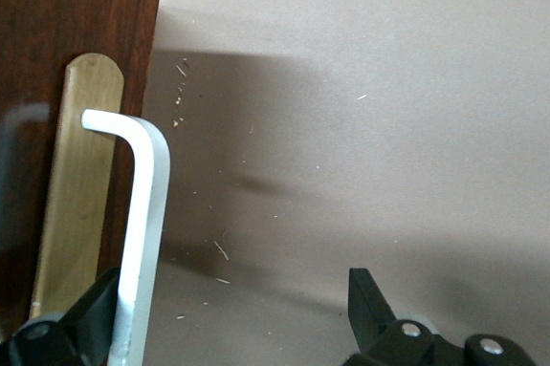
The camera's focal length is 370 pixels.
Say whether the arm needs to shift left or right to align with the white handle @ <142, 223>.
left
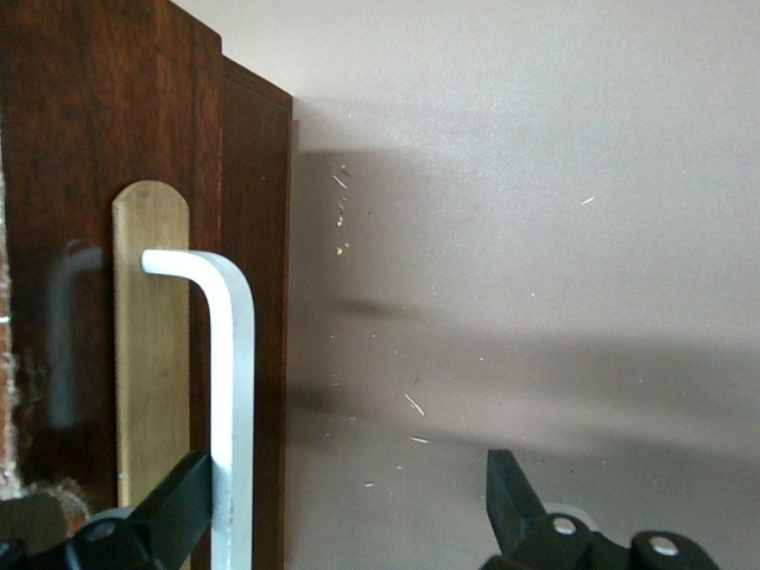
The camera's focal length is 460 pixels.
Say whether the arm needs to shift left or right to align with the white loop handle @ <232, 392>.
left
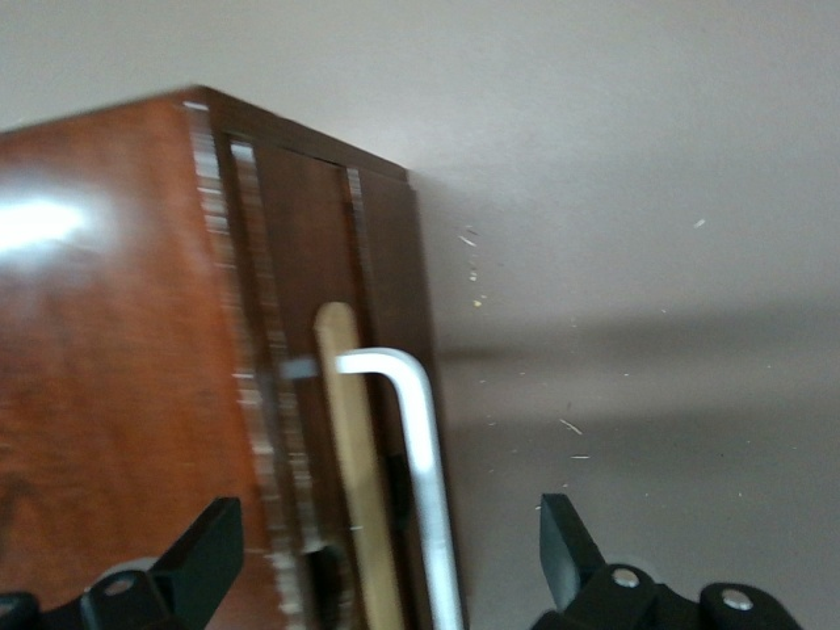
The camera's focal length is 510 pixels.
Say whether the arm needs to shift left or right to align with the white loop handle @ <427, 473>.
right
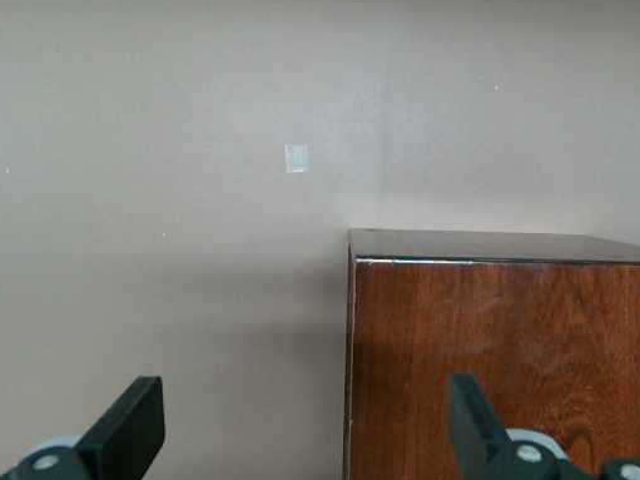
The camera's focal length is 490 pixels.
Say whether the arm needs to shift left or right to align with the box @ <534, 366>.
right
